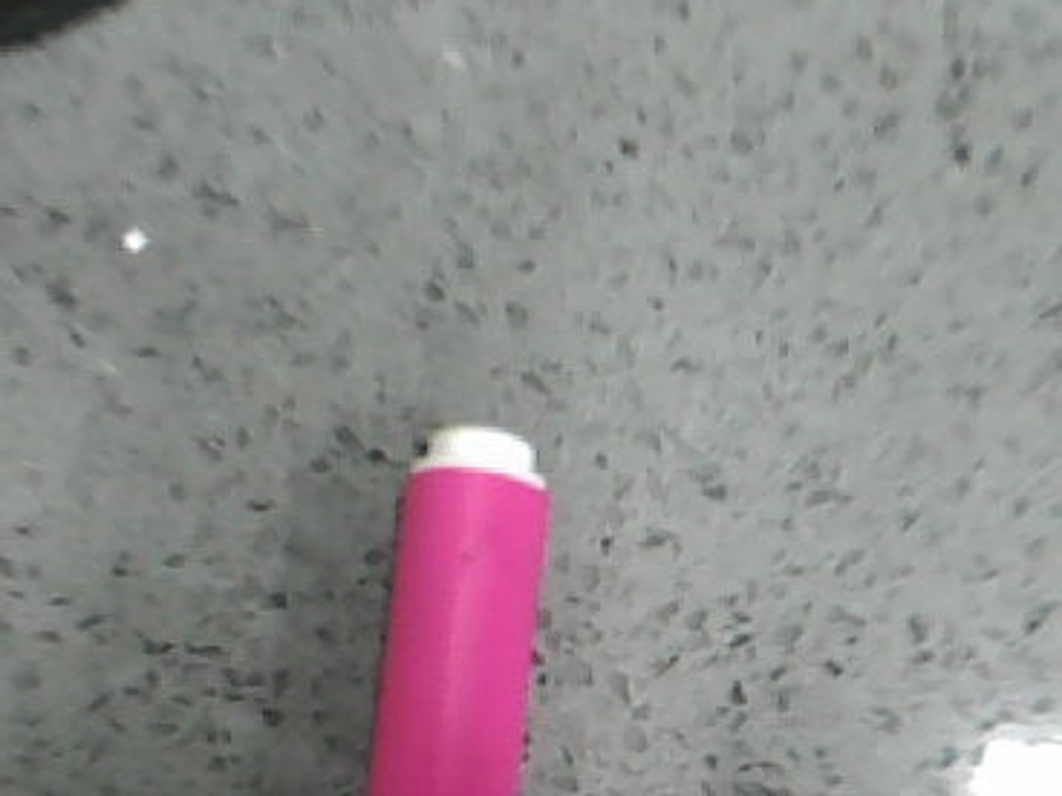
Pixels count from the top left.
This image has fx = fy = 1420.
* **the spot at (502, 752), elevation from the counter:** 2.7 cm.
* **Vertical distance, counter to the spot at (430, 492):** 3.1 cm.
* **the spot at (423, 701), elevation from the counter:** 3.2 cm.
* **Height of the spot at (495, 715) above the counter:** 2.9 cm.
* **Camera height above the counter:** 15.7 cm.
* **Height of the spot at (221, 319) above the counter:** 0.0 cm.
